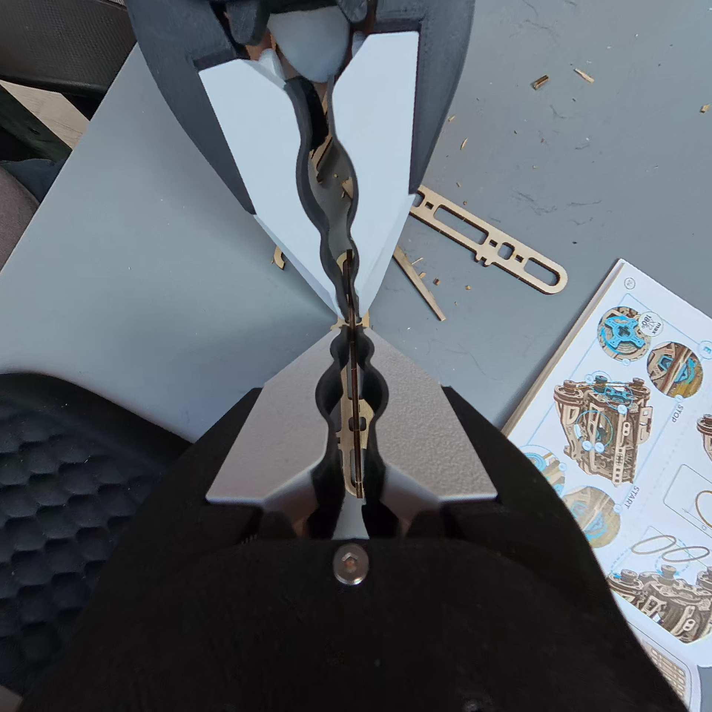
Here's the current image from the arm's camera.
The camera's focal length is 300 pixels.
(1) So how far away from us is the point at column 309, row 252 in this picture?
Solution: The point at column 309, row 252 sits about 122 millimetres away.
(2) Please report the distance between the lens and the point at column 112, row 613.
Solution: Estimated at 48 millimetres.
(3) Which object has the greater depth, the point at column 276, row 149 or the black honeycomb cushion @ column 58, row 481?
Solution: the black honeycomb cushion @ column 58, row 481
